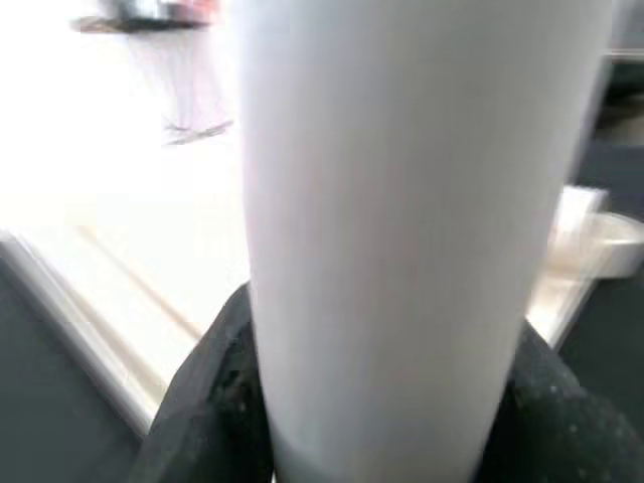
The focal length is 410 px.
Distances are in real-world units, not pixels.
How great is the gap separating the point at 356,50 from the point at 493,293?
35mm

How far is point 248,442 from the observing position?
6.0cm

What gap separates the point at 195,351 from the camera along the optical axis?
6.6cm

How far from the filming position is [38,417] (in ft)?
0.686

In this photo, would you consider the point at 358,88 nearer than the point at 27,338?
Yes

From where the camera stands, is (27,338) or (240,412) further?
(27,338)

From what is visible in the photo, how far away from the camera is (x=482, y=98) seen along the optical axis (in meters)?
0.041

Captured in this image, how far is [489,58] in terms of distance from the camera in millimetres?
39

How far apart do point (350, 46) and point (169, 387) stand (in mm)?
54

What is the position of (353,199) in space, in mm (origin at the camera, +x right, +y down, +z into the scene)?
(4, -4, 47)

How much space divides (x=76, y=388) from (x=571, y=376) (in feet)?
0.800

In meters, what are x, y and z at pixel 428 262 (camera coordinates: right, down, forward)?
(0.013, 0.003, 0.050)

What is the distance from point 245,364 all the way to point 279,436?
0.039 feet

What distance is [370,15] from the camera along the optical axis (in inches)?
1.50

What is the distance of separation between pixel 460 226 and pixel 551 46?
2.0 cm

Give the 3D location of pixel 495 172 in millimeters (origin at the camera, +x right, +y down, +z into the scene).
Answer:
(19, -7, 45)

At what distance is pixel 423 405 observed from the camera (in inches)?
2.07

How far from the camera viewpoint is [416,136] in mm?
42

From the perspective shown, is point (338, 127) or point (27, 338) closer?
point (338, 127)

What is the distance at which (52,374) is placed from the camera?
230 mm
